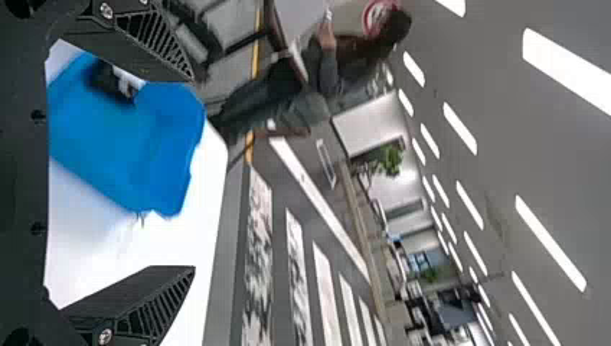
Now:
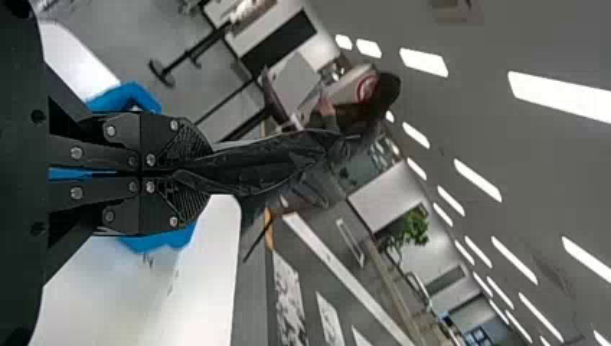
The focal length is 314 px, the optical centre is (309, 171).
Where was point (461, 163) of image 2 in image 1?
[450, 108]
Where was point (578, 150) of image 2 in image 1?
[560, 123]
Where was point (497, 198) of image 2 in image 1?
[473, 150]
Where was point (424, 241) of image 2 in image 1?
[395, 174]
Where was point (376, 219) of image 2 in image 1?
[355, 144]
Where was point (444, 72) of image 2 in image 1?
[461, 11]
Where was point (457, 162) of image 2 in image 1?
[446, 106]
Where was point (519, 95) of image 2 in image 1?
[526, 57]
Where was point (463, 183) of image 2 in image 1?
[445, 128]
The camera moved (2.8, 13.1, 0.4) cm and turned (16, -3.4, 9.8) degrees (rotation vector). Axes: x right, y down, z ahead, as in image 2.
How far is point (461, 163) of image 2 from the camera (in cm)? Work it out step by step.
In image 1: (450, 108)
Lens distortion: small
With the camera's turn undone = (450, 108) rotated by (-16, 3.4, -9.8) degrees = (463, 171)
Parallax in y = 171 - 163 = 8 px, too small to triangulate
Depth by eye ~ 520.6 cm
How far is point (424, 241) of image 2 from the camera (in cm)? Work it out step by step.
In image 1: (395, 174)
Lens distortion: small
With the camera's turn undone = (395, 174) rotated by (-16, 3.4, -9.8) degrees = (426, 247)
Parallax in y = 247 - 241 = 6 px, too small to triangulate
Depth by eye ~ 833.7 cm
